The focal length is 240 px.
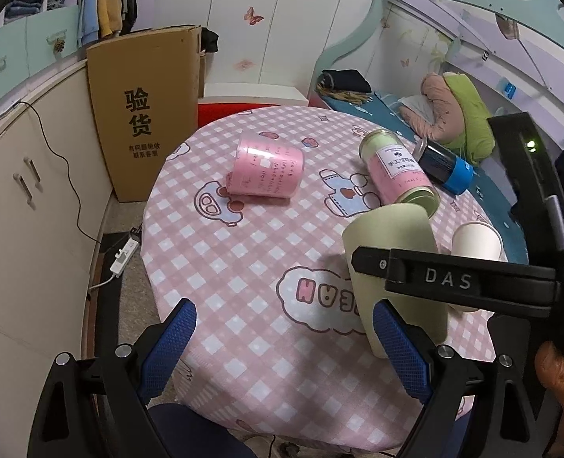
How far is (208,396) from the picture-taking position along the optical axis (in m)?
0.17

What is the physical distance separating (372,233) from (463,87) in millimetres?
1746

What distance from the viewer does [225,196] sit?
0.840 ft

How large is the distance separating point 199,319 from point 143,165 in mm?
1059

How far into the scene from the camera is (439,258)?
0.09 m

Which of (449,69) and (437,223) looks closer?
(437,223)

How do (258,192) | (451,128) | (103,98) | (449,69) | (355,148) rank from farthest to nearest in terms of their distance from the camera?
(449,69)
(451,128)
(103,98)
(355,148)
(258,192)

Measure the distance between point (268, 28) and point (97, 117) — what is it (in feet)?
3.76

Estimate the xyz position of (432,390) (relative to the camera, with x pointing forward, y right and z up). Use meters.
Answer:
(0.053, 0.048, -0.052)

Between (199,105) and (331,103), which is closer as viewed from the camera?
(199,105)

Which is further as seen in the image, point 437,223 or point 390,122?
point 390,122

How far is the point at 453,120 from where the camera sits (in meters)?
1.11

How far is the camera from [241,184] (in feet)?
0.74

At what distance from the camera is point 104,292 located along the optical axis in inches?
31.08

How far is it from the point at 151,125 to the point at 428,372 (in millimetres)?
1097

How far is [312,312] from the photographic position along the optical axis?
189 millimetres

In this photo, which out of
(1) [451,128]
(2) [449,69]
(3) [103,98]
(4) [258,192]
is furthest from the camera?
(2) [449,69]

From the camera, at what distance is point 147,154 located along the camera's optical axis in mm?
935

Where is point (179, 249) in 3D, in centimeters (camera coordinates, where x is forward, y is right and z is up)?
(20.4, -9.2, -1.8)

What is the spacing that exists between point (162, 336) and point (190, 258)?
0.13 m

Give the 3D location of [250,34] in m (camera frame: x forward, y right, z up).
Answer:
(1.158, -0.205, 1.237)

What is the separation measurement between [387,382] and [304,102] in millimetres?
1499

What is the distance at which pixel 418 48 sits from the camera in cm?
132.2
